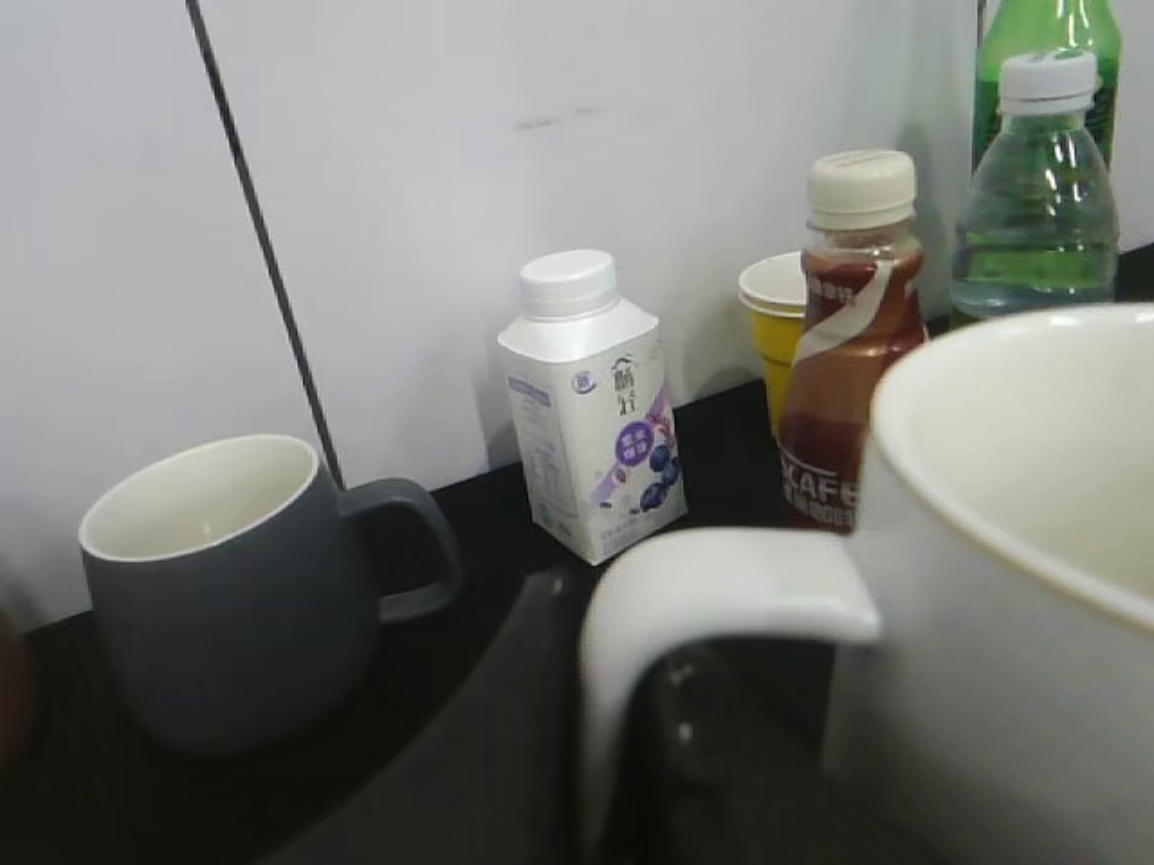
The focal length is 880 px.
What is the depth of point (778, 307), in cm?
38.8
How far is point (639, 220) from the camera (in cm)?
44.1
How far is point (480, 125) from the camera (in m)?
0.393
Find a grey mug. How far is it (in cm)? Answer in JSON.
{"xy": [224, 586], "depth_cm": 27.5}
